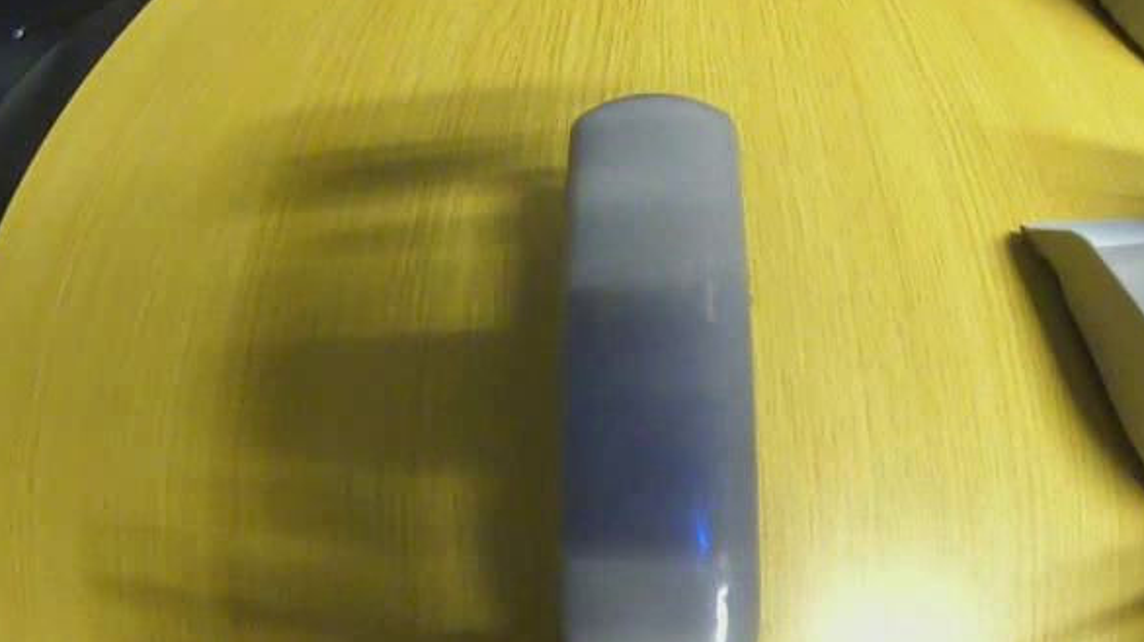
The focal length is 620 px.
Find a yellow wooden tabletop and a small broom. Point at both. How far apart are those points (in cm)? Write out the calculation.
Yellow wooden tabletop: at (352, 254), depth ~ 16.5 cm
Small broom: at (656, 428), depth ~ 10.4 cm
Gap across the image ~ 10.5 cm
Depth gap = 16.5 - 10.4 = 6.1 cm
Straight-line distance = sqrt(gap across the image**2 + depth gap**2) = sqrt(10.5**2 + 6.1**2) = 12.1 cm
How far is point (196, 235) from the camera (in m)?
0.162
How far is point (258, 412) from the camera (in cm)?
15.4
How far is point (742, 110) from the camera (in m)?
0.186
